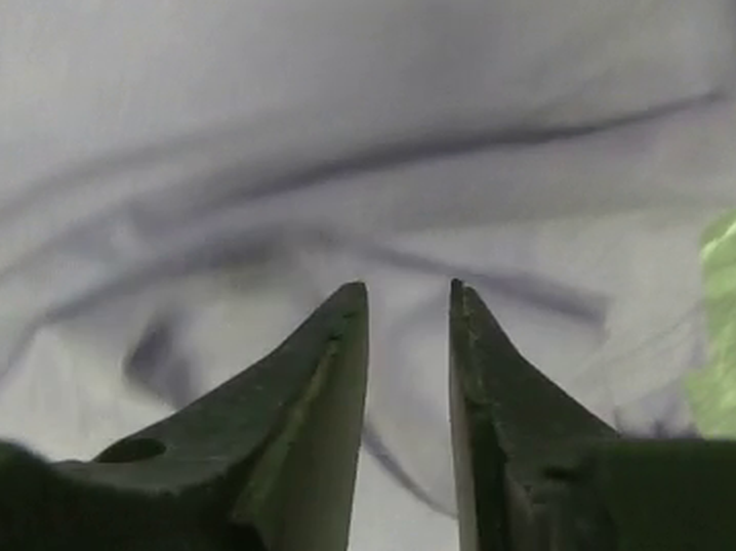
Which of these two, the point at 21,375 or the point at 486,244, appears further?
the point at 486,244

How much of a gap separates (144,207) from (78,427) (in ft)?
0.198

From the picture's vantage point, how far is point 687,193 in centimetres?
24.0

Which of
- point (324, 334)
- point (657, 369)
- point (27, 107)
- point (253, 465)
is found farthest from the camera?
point (657, 369)

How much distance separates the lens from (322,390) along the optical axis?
11.5cm

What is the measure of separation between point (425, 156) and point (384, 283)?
37 mm

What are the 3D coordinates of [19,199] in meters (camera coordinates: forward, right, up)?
(0.181, -0.076, 0.017)

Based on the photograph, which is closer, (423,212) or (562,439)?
(562,439)

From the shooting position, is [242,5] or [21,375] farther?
[21,375]

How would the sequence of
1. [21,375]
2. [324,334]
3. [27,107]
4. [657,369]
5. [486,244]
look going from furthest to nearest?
[657,369], [486,244], [21,375], [27,107], [324,334]

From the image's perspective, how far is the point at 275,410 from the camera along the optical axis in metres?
0.092

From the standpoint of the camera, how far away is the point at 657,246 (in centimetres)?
24.5

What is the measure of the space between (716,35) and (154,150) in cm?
15.7

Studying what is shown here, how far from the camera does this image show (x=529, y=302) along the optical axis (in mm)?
238

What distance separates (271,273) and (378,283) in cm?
2.9

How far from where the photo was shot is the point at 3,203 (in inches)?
7.11

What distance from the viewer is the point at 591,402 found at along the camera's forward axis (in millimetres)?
265

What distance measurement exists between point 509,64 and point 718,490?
183 mm

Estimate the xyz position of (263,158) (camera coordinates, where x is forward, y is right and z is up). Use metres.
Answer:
(0.194, -0.025, 0.028)

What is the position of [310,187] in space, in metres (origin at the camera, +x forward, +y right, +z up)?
(0.201, -0.014, 0.022)

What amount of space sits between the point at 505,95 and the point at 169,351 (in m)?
0.108

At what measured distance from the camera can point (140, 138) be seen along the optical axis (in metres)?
0.183

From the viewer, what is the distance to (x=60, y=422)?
20.9 centimetres
